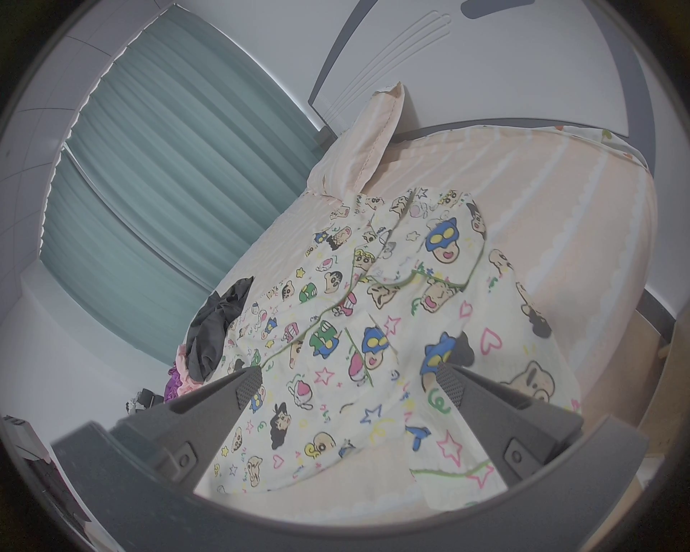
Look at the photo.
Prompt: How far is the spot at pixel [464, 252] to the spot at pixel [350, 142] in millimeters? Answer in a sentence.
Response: As the crow flies, the spot at pixel [464, 252] to the spot at pixel [350, 142] is 516 mm.

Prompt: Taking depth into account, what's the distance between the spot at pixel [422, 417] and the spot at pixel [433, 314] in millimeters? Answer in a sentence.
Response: A string stretched from the spot at pixel [422, 417] to the spot at pixel [433, 314] would measure 96 mm.

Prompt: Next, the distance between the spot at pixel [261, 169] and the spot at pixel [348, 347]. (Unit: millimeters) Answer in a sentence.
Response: As the crow flies, the spot at pixel [261, 169] to the spot at pixel [348, 347] is 1615 mm.

